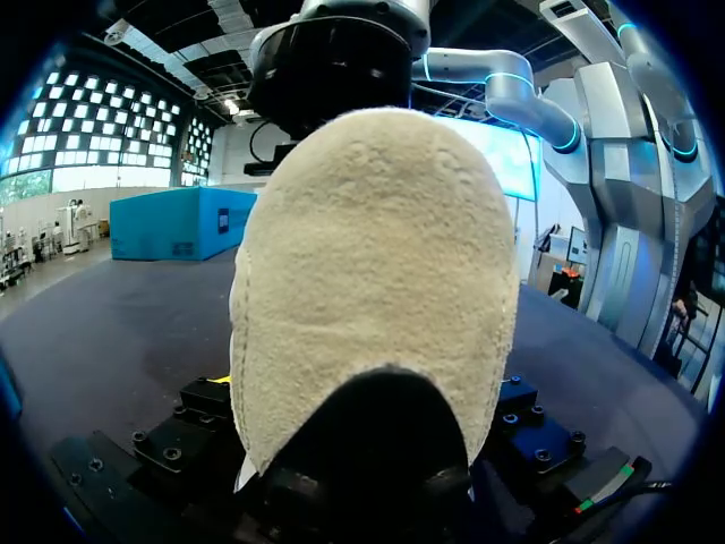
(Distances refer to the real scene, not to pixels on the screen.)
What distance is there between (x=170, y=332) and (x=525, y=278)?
12.771ft

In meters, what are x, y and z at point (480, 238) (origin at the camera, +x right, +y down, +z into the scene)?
(0.027, -0.009, 0.049)

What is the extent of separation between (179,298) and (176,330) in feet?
0.263

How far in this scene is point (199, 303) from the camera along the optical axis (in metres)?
0.220

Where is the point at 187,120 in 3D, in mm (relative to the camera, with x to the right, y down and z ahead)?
(-4158, -3778, 3678)

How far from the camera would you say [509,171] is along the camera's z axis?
165.5cm

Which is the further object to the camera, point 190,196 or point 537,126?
point 537,126

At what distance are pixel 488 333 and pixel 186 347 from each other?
0.638ft

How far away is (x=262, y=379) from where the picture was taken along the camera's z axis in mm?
48

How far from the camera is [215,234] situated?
16.75 inches

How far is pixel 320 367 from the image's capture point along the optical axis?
4.5cm

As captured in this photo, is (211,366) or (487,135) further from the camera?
(487,135)

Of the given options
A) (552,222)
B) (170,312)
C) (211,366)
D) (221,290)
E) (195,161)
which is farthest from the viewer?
(195,161)

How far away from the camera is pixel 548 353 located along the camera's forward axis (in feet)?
0.562

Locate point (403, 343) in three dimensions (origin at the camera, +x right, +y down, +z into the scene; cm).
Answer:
(0.9, 1.3, 4.6)

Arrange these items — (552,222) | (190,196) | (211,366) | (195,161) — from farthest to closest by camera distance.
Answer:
(195,161), (552,222), (190,196), (211,366)

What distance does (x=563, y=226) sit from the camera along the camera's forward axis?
2114mm

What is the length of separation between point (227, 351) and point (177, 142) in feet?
21.480

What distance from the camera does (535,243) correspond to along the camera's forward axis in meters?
2.496

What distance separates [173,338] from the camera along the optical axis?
150mm

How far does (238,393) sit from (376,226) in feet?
0.171

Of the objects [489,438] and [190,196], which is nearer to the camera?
[489,438]

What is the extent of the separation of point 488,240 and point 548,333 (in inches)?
10.24
